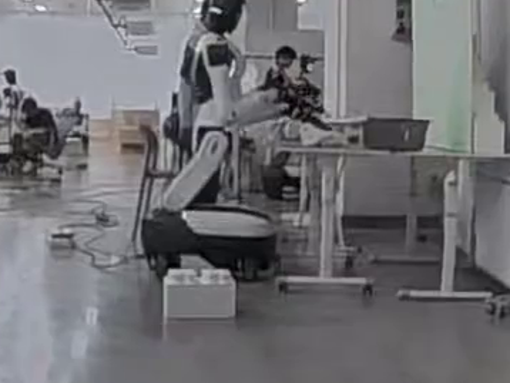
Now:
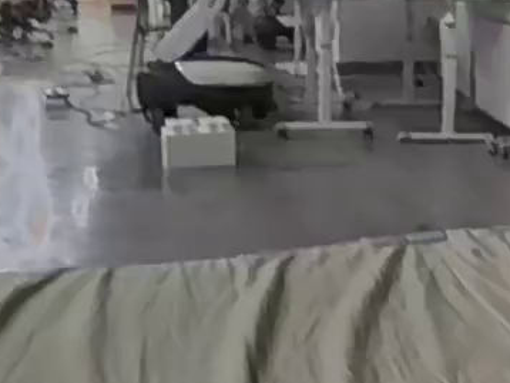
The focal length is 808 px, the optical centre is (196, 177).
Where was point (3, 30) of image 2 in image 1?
[13, 163]
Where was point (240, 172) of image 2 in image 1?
[239, 325]
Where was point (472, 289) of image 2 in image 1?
out of view
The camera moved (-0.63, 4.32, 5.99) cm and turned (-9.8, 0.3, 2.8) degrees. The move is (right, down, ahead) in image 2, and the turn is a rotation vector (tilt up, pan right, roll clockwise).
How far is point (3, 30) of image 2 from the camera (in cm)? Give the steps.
Match in image 1: (13, 163)
Lens distortion: too large to triangulate
Depth ≈ 696.4 cm
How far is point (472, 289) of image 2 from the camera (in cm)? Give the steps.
Match in image 1: out of view, so can't triangulate
Depth ≈ 85.4 cm
